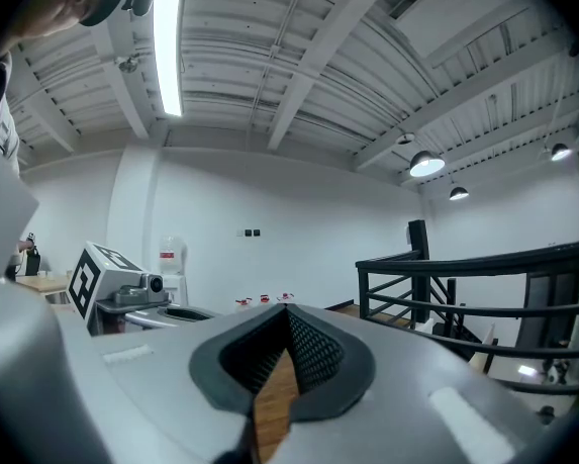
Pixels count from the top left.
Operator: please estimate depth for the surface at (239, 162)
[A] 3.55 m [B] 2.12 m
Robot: [B]
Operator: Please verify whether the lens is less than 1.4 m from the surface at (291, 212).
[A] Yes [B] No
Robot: [B]
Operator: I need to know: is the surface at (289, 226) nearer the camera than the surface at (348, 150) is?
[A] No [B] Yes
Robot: [B]
